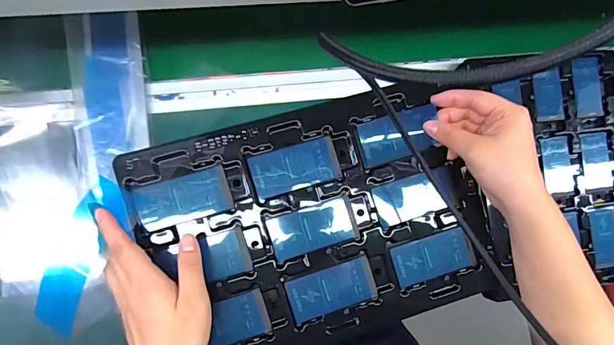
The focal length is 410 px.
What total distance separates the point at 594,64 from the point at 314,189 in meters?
0.455

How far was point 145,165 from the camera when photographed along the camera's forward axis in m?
0.393

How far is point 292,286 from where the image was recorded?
387 mm

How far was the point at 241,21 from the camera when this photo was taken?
25.45 inches

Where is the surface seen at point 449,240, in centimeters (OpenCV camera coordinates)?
(14.3, 6.9, 39.5)

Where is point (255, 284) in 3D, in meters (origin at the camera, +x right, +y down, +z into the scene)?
(-0.047, 0.106, 0.383)

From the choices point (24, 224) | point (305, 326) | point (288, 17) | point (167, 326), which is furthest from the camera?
point (288, 17)

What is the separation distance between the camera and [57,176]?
53.5 centimetres

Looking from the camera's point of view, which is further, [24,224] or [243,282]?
[24,224]

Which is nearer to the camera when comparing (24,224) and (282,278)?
(282,278)

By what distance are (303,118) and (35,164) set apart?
0.355 m

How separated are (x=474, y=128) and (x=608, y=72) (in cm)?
31.9

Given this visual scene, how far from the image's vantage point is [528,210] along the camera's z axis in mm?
326

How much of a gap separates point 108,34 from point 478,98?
45.8 cm

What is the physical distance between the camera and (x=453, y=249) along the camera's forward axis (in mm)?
394

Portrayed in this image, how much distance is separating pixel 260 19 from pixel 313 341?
0.485 metres

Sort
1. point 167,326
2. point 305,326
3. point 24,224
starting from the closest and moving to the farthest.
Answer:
point 167,326
point 305,326
point 24,224

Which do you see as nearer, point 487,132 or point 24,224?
point 487,132

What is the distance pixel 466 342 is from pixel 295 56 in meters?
0.596

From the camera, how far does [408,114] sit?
0.413 meters

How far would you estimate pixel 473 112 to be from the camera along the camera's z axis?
376mm

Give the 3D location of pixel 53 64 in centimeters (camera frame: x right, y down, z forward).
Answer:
(-29.9, -12.6, 54.0)

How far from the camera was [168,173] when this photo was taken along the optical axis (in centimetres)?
39.5
